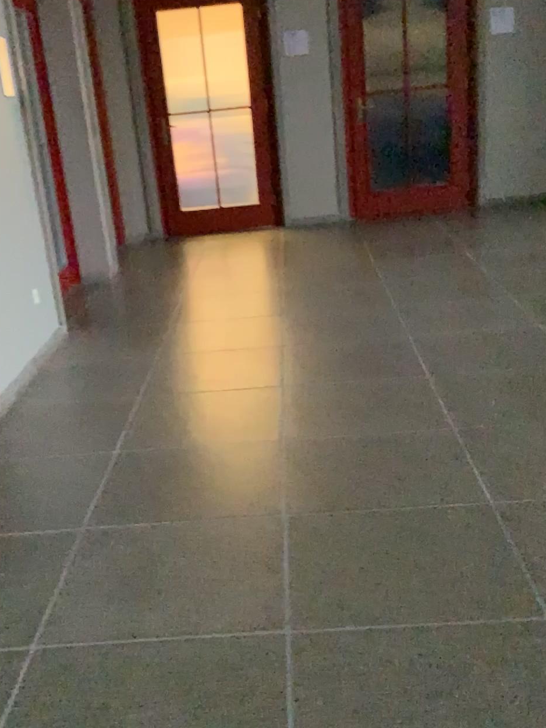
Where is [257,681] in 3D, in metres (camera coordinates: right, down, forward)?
(-0.04, 0.78, 2.27)

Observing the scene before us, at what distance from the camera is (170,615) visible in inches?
102

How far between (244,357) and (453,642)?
8.62 feet

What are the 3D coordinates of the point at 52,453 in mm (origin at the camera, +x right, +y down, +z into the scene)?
(-912, 372, 3795)

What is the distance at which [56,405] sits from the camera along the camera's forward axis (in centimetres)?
436

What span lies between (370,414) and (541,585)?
4.69ft

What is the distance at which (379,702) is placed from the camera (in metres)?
2.15

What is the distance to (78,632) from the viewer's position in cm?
253

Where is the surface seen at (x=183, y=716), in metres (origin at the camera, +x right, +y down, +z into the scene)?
(-0.21, 0.83, 2.16)

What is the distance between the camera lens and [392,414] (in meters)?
3.89

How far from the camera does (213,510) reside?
3186mm

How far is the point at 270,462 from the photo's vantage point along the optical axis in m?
3.53

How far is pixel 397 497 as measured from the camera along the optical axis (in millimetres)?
3169

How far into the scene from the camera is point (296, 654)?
2.36m
